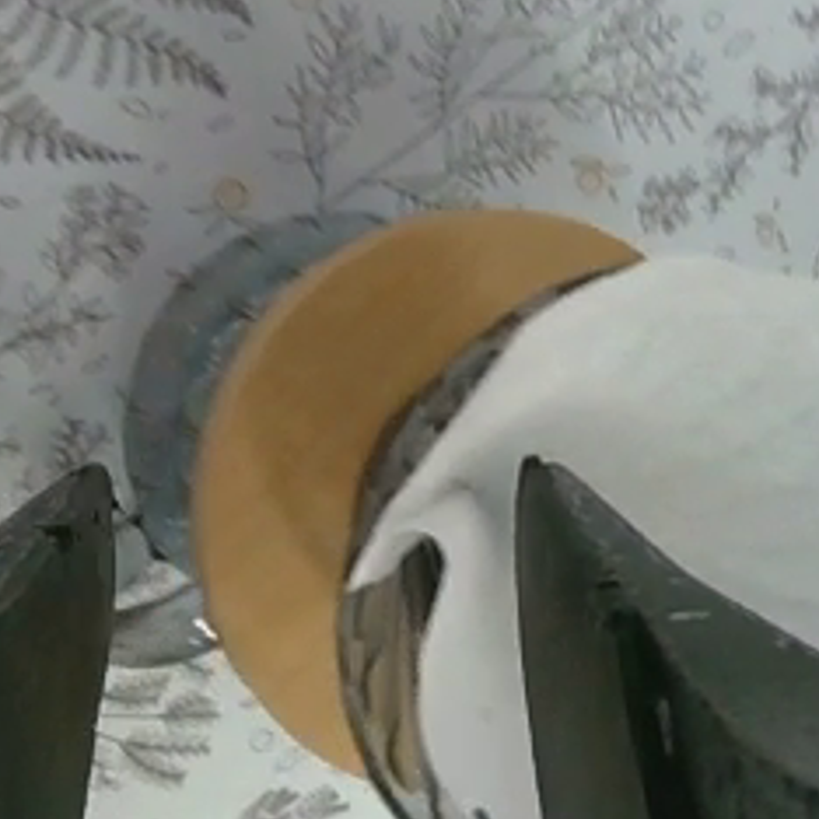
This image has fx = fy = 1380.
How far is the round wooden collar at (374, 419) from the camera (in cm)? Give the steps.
True size ≈ 10.1 cm
Opposite edges: (239, 669), (488, 211)
Apparent size = √((488 − 239)² + (669 − 211)²) = 521 px
Distance from the camera = focal length × true size ÷ apparent size = 1380 × 10.1 ÷ 521 = 26.8 cm
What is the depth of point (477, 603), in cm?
19.1
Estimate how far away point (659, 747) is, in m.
0.088
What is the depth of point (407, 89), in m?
0.374
